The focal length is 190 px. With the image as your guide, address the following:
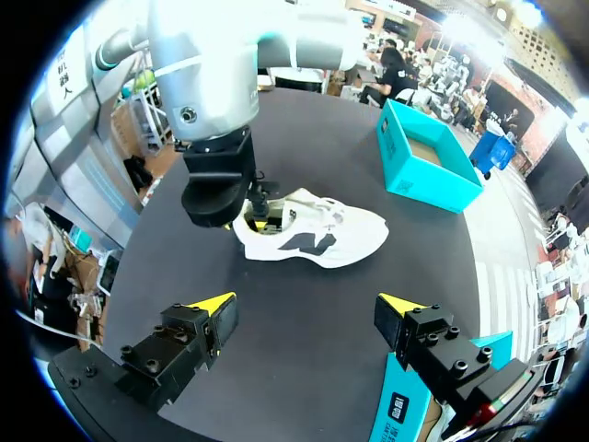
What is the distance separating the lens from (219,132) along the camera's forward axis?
13.9 cm

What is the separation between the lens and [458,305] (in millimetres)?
360

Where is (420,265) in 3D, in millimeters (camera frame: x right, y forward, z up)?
(272, 406, -95)

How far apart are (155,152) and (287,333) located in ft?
7.22

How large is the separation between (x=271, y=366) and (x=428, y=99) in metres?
4.86

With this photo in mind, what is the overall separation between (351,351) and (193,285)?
328 millimetres

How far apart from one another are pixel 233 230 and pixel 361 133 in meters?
0.55

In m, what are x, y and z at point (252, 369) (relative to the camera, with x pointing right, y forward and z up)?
(-0.097, 0.265, -0.254)

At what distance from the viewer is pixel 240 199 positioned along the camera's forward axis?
19.4 cm

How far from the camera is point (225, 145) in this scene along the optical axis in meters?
0.17

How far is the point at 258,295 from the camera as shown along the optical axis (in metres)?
0.34

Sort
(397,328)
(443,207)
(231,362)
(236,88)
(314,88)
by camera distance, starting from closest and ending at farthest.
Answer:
1. (397,328)
2. (236,88)
3. (231,362)
4. (443,207)
5. (314,88)

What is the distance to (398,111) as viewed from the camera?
1.960ft

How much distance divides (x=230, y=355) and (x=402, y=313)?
329 millimetres

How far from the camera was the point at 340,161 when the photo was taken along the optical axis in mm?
538

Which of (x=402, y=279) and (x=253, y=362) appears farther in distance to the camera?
(x=402, y=279)

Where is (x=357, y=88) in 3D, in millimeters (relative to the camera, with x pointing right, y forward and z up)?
(626, 1922, 1722)

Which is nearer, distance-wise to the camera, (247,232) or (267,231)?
(247,232)

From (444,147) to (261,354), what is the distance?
2.965 ft

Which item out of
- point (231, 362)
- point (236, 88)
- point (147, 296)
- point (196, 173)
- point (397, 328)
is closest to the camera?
point (397, 328)

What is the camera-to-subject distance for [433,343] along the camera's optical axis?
2.01 inches

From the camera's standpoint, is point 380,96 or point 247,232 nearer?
point 247,232

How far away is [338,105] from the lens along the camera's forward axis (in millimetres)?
743
